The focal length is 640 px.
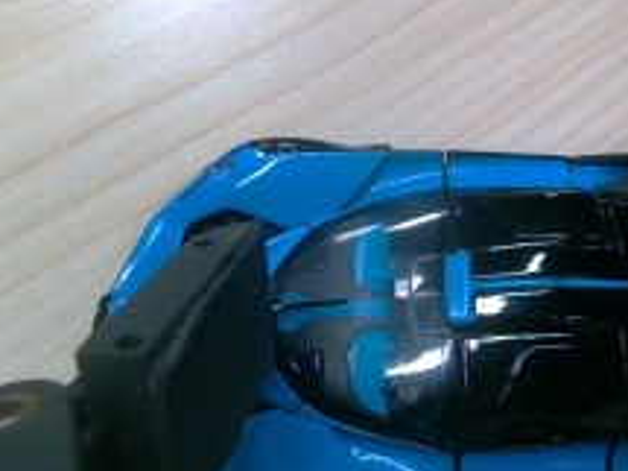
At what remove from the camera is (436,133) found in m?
0.150

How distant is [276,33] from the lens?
0.544 ft

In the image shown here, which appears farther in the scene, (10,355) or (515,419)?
(10,355)

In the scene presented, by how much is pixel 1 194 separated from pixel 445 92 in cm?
10.3

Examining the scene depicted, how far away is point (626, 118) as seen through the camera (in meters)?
0.147

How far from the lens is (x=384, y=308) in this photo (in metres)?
0.094

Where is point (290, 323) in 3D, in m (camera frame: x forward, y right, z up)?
(0.096, -0.003, -0.013)

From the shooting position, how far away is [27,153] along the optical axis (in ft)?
0.512

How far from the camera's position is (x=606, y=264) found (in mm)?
86

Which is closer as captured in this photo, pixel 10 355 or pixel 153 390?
pixel 153 390

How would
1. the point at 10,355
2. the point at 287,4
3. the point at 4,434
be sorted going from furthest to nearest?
the point at 287,4 → the point at 10,355 → the point at 4,434

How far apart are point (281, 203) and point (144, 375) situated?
0.171 ft

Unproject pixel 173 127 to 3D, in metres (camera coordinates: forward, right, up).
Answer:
(0.156, -0.032, 0.025)

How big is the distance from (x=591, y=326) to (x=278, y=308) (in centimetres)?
4.6

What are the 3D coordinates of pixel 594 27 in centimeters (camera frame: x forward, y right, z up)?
(16.0, 7.5, 5.6)

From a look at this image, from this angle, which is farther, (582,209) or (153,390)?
(582,209)

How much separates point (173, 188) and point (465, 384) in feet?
0.286

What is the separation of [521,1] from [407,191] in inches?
3.50

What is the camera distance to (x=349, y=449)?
0.089 m

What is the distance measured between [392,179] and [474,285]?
0.096 ft

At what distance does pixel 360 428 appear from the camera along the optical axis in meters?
0.090

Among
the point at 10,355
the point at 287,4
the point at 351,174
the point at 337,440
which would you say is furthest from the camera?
the point at 287,4

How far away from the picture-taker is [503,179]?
113 millimetres
